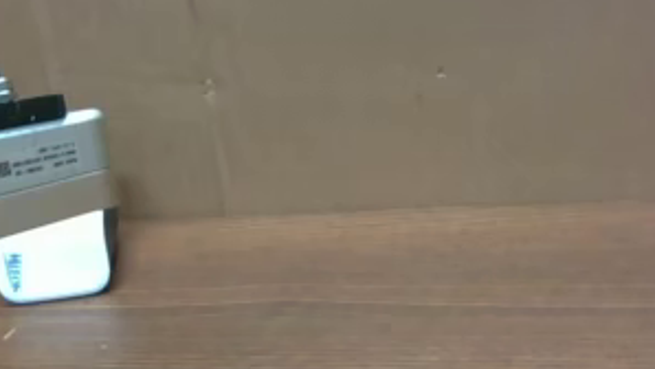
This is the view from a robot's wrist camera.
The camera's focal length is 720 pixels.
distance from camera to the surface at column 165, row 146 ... 25.0 inches.
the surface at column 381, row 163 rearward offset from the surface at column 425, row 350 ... 7.2 inches.
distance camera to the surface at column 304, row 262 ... 21.8 inches.
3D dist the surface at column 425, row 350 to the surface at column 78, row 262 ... 10.3 inches.
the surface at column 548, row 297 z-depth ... 18.9 inches.
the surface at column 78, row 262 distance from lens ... 20.2 inches.
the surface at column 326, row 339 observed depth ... 17.8 inches.
